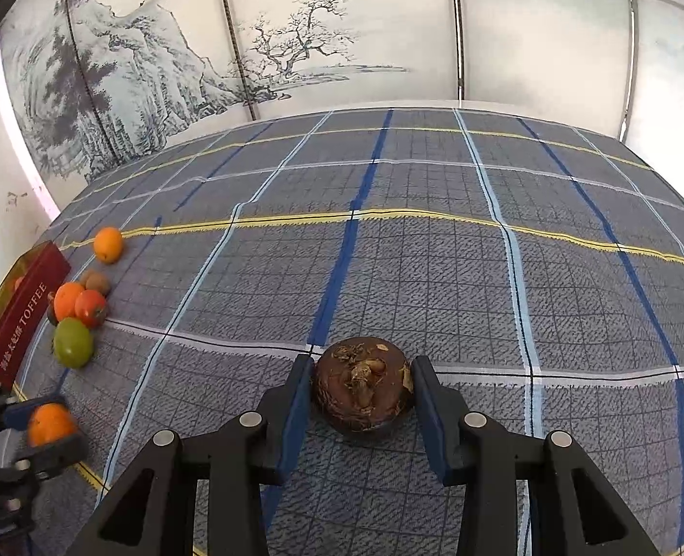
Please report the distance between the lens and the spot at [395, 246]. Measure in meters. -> 0.187 m
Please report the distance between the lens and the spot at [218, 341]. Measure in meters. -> 0.157 m
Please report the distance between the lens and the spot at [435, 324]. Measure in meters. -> 0.141 m
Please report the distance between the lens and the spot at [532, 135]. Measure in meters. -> 0.311 m
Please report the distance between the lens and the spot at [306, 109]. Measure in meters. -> 0.621 m
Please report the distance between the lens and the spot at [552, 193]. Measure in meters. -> 0.209 m
